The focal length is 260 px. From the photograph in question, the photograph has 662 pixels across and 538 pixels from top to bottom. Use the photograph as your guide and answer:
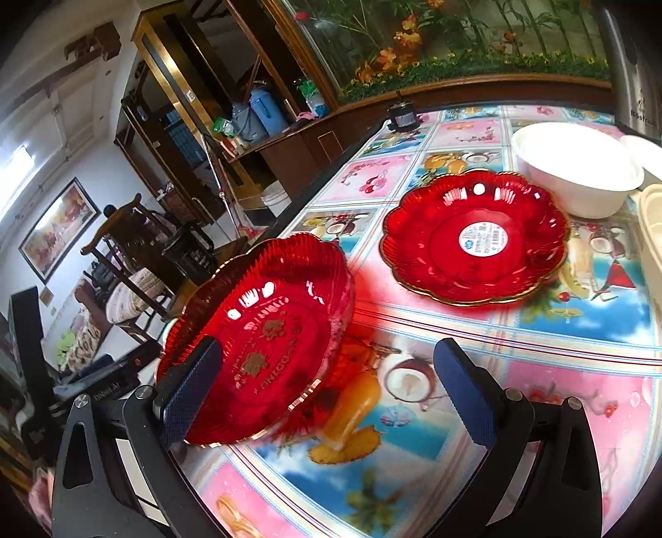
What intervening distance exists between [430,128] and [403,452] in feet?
1.668

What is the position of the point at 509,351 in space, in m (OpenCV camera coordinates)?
(0.110, 0.049, 0.120)

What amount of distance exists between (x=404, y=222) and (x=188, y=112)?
7.575ft

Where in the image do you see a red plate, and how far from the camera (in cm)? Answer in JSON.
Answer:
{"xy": [265, 335], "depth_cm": 22.6}

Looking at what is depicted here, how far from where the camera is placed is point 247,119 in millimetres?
1462

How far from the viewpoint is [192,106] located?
155.9cm

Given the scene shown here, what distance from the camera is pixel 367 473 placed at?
0.109 metres

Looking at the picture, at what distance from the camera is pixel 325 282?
218mm

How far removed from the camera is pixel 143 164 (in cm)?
341.5

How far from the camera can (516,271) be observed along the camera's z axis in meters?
0.151

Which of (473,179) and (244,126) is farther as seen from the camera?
(244,126)

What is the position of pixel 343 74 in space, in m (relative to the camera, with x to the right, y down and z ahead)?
(0.086, -1.082, 1.104)

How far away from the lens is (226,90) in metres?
1.626

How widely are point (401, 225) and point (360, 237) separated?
0.058 meters

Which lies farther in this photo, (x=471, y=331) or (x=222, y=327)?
(x=222, y=327)

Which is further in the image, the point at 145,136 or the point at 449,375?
the point at 145,136

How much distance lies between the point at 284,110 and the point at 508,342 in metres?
1.720

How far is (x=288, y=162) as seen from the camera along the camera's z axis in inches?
59.86
